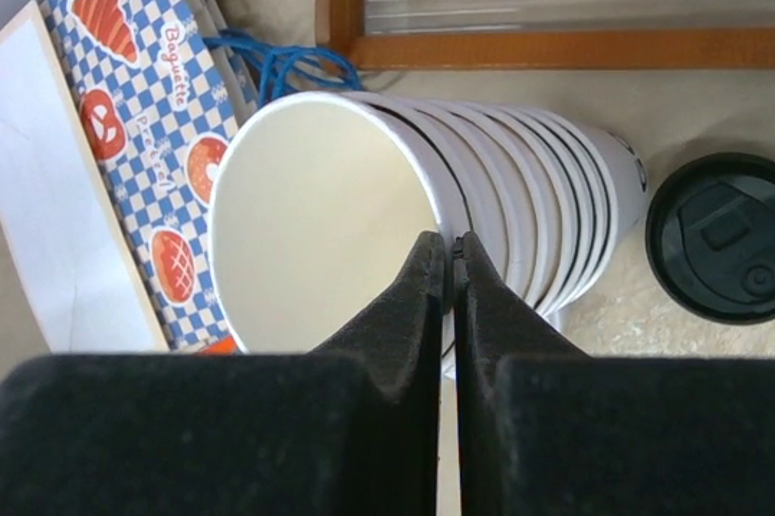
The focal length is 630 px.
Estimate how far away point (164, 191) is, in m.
0.428
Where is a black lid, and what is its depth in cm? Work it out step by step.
Pixel: (738, 235)
Edge pixels: (736, 154), (736, 322)
Span in pixels = 322 − 154 = 168 px
Physical span ≈ 8.7 cm
Distance from the camera = focal length × physical span / span in pixels = 630 × 8.7 / 168 = 32.6 cm
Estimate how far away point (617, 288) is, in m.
0.372
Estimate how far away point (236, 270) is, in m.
0.193
